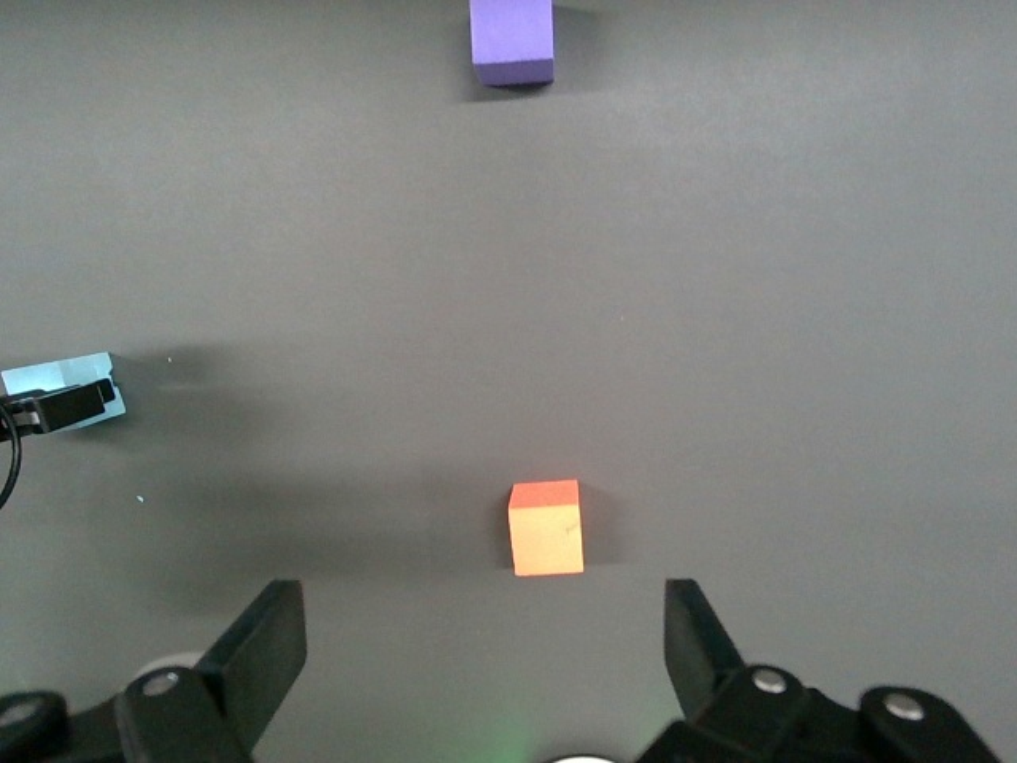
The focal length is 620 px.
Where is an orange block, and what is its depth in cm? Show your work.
Location: (545, 528)
Edge pixels: (541, 482), (548, 574)
Apparent size = sqrt((548 - 541)**2 + (574 - 482)**2) = 92 px
True size ~ 8.1 cm
Distance from the camera = focal length * true size / apparent size = 620 * 8.1 / 92 = 54.6 cm
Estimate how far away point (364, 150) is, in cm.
53.4
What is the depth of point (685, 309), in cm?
53.8
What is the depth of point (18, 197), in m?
0.568
